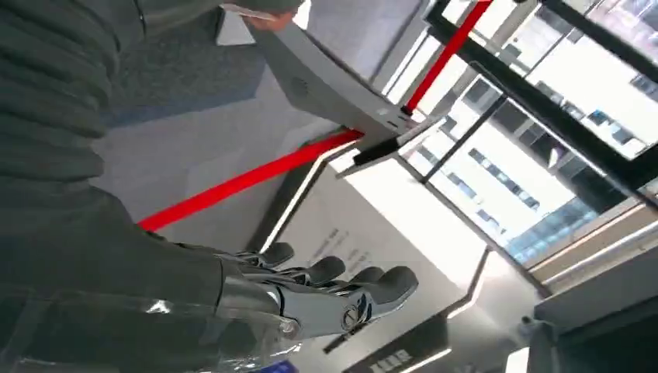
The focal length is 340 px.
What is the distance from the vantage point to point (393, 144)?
1246 millimetres

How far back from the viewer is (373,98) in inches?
57.55

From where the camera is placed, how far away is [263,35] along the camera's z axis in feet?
4.818
